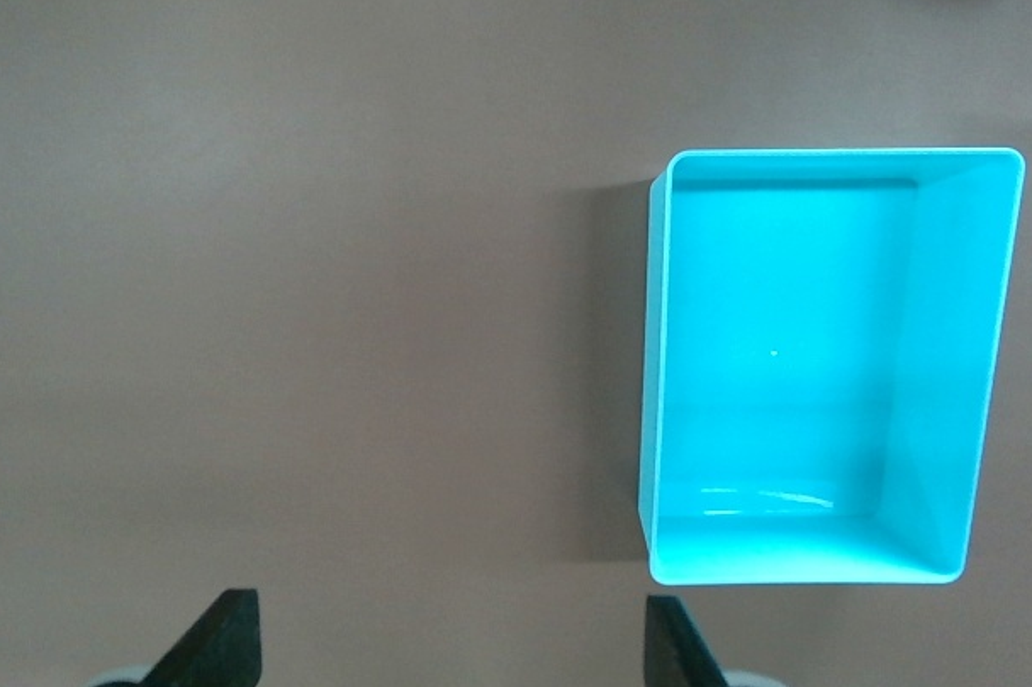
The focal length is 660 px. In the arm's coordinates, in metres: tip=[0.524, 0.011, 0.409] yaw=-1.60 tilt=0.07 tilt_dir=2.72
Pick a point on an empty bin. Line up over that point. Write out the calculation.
Empty bin: at (837, 156)
Spot straight below the gripper: (496, 350)
Error right in the picture ~ 0.244 m
Error up in the picture ~ 0.150 m
Picture right, in the arm's axes = (cos(yaw), sin(yaw)) = (cos(-1.60), sin(-1.60)) = (-0.029, -1.000)
Picture up, in the arm's axes = (-sin(yaw), cos(yaw)) = (1.000, -0.029)
Move = error right * picture right + error up * picture up = 0.244 * (-0.029, -1.000) + 0.150 * (1.000, -0.029) = (0.143, -0.248) m
New position = tip + move = (0.524, 0.011) + (0.143, -0.248) = (0.667, -0.237) m
Distance to move = sqrt(0.143**2 + (-0.248)**2) = 0.286 m
Lined up before moving (within 0.02 m)? 0.286 >= 0.02, so no
